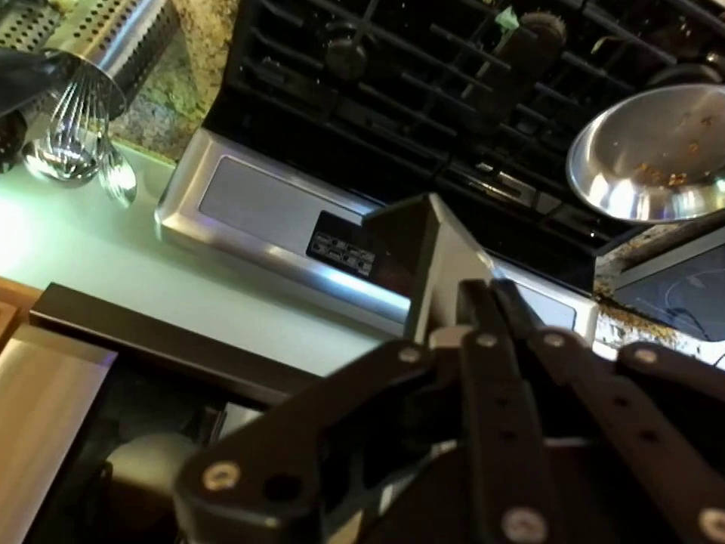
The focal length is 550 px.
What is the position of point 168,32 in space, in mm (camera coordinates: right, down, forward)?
(-286, -354, 837)

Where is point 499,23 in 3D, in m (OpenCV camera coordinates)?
(0.174, -0.315, 0.695)

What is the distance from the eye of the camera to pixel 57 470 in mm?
405

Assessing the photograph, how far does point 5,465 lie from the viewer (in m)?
0.40

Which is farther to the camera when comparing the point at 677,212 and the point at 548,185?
the point at 548,185

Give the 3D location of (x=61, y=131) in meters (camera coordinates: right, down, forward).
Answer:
(-0.410, -0.193, 0.778)

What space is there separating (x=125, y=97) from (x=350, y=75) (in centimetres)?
31.6

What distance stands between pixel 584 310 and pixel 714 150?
1.148 feet

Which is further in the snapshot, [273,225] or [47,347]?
[273,225]

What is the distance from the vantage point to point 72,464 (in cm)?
41.4

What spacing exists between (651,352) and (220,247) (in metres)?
0.76

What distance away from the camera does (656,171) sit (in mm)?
810

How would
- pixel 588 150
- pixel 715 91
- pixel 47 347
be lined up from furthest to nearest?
1. pixel 588 150
2. pixel 715 91
3. pixel 47 347

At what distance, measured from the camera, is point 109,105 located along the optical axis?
0.78 m

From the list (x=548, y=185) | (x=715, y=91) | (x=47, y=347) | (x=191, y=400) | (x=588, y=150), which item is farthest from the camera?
(x=548, y=185)

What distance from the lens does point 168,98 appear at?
99.8 centimetres

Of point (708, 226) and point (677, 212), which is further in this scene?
point (708, 226)

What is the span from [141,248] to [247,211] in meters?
0.20

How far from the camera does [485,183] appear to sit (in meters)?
0.97

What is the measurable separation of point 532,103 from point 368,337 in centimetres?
46.7

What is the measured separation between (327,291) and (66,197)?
1.442 feet

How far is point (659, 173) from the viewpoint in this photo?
81.0cm

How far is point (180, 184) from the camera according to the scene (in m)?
0.82
